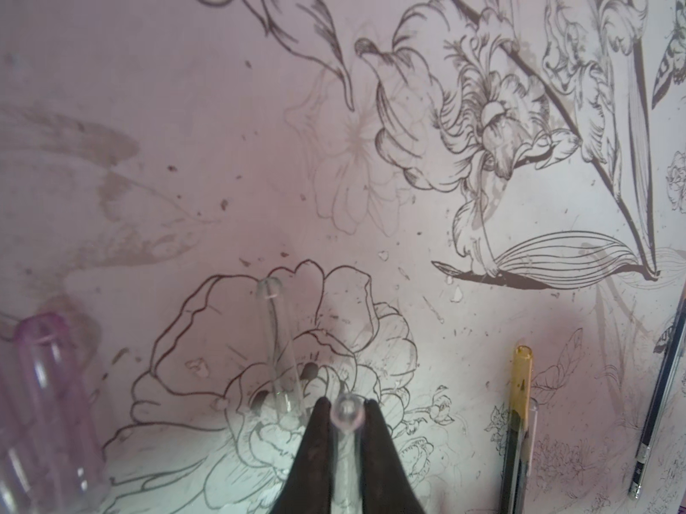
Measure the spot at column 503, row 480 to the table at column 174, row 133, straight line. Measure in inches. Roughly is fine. 9 in
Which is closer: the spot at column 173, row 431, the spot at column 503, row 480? the spot at column 173, row 431
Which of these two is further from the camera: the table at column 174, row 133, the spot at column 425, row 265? the spot at column 425, row 265
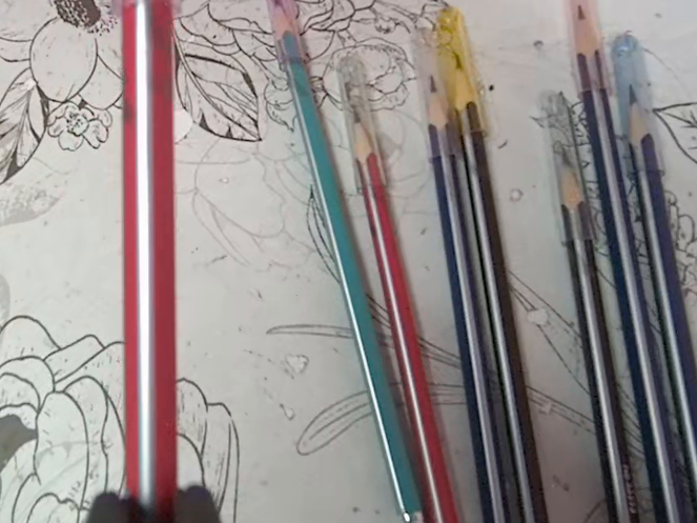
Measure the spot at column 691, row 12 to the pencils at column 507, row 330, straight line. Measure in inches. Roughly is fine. 5 in
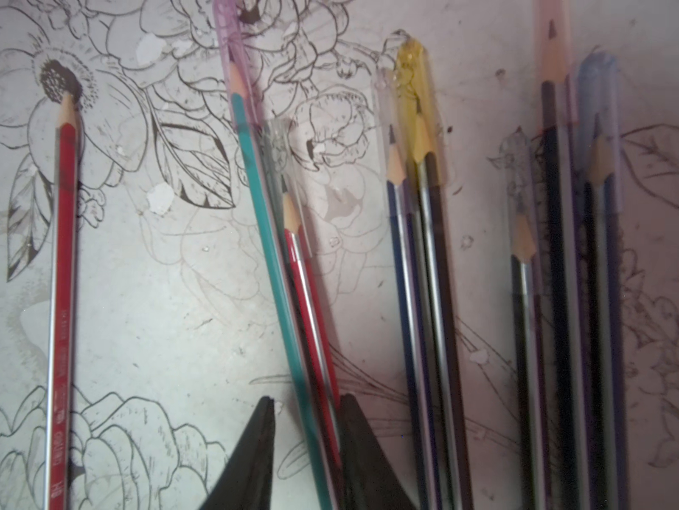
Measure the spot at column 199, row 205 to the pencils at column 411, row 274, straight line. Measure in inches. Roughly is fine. 3 in
